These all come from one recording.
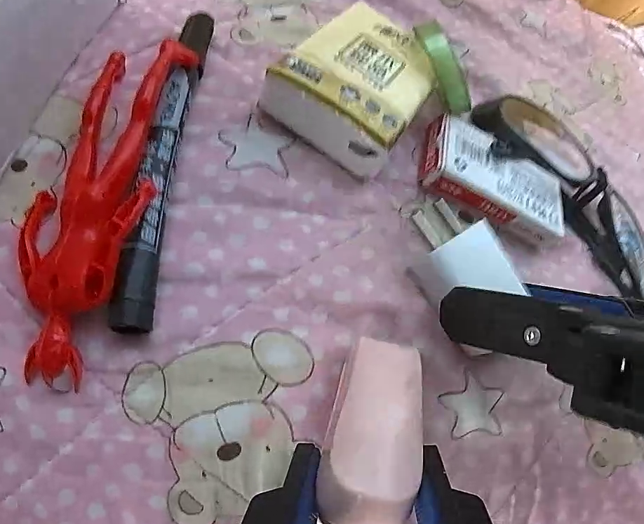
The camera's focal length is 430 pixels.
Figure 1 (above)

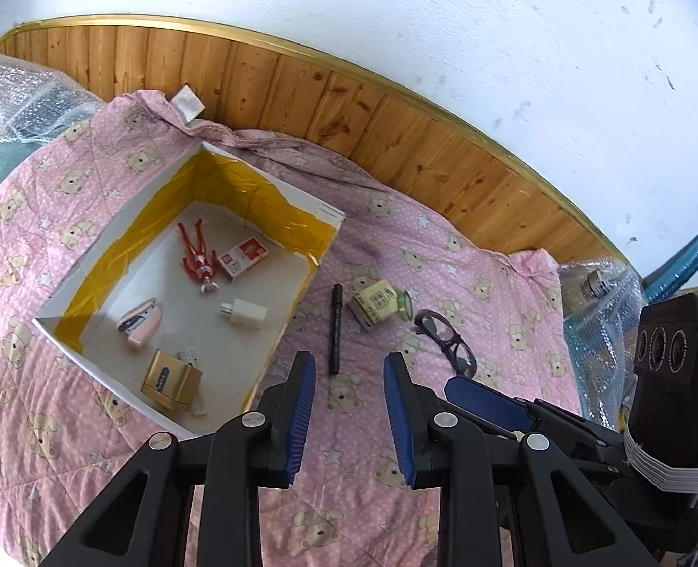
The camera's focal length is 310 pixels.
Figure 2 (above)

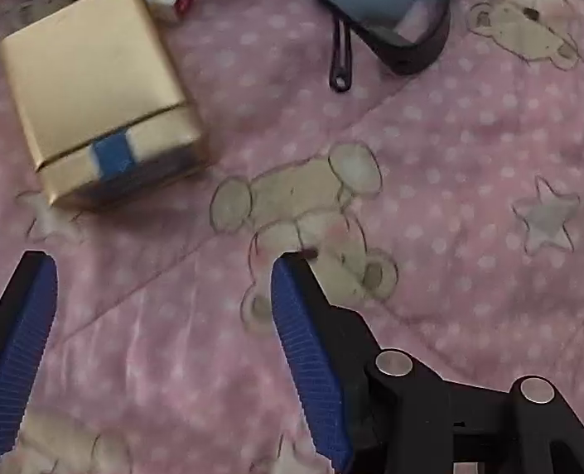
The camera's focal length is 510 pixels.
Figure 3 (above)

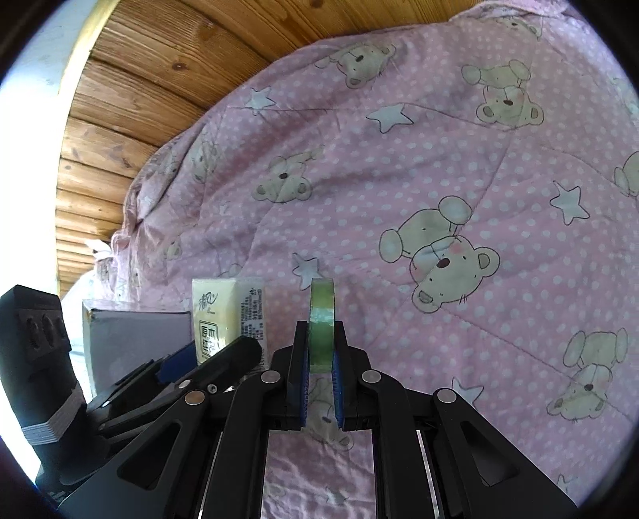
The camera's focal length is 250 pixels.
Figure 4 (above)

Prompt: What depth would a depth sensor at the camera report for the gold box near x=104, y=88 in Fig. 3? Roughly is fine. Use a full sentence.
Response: The z-distance from the camera to the gold box near x=104, y=88 in Fig. 3 is 12 cm.

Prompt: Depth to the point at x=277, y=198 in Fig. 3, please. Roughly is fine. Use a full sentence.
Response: Measured from the camera, the point at x=277, y=198 in Fig. 3 is 17 cm away.

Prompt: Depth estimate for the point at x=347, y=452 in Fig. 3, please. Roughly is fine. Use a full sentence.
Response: The z-distance from the camera to the point at x=347, y=452 in Fig. 3 is 7 cm.

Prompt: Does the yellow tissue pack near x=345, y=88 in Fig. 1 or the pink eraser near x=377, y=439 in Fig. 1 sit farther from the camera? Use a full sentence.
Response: When the yellow tissue pack near x=345, y=88 in Fig. 1 and the pink eraser near x=377, y=439 in Fig. 1 are compared by camera distance, the farther is the yellow tissue pack.

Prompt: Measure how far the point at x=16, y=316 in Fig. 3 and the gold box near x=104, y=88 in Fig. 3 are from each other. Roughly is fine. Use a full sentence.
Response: The point at x=16, y=316 in Fig. 3 and the gold box near x=104, y=88 in Fig. 3 sit about 7 cm from each other.

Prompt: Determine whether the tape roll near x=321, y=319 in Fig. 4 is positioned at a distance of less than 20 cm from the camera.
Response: yes

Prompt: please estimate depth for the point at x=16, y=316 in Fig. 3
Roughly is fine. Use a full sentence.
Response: From the lens, the point at x=16, y=316 in Fig. 3 is about 8 cm away.

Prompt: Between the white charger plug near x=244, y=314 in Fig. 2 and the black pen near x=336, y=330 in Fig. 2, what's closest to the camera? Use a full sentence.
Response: Out of the white charger plug near x=244, y=314 in Fig. 2 and the black pen near x=336, y=330 in Fig. 2, closest to the camera is the white charger plug.

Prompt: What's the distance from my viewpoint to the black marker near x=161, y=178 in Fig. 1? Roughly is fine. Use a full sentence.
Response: Along the camera's viewing axis, the black marker near x=161, y=178 in Fig. 1 is 13 cm out.

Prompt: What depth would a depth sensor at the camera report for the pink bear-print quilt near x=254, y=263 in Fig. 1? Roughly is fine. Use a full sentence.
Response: As far as I can tell, the pink bear-print quilt near x=254, y=263 in Fig. 1 is 14 cm from the camera.

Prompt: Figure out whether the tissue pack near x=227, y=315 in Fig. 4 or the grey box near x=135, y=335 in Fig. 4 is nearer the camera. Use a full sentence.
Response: Of the grey box near x=135, y=335 in Fig. 4 and the tissue pack near x=227, y=315 in Fig. 4, the shallower in depth is the tissue pack.

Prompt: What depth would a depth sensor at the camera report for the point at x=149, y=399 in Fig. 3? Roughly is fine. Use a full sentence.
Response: The camera's distance to the point at x=149, y=399 in Fig. 3 comes out to 16 cm.

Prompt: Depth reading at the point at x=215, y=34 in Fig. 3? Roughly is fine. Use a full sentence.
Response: The camera's distance to the point at x=215, y=34 in Fig. 3 comes out to 17 cm.

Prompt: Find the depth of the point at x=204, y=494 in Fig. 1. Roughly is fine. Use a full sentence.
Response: Seen from the camera, the point at x=204, y=494 in Fig. 1 lies at a depth of 11 cm.

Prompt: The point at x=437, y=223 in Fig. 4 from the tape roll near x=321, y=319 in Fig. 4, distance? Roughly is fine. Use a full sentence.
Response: distance from the point at x=437, y=223 in Fig. 4 to the tape roll near x=321, y=319 in Fig. 4 is roughly 8 cm

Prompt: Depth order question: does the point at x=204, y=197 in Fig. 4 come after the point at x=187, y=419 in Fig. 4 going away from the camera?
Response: yes

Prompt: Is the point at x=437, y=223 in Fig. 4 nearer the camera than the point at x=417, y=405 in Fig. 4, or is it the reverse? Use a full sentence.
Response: Of the point at x=417, y=405 in Fig. 4 and the point at x=437, y=223 in Fig. 4, the one nearer the lens is the point at x=417, y=405 in Fig. 4.

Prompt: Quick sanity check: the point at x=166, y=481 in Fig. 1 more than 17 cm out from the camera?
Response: no

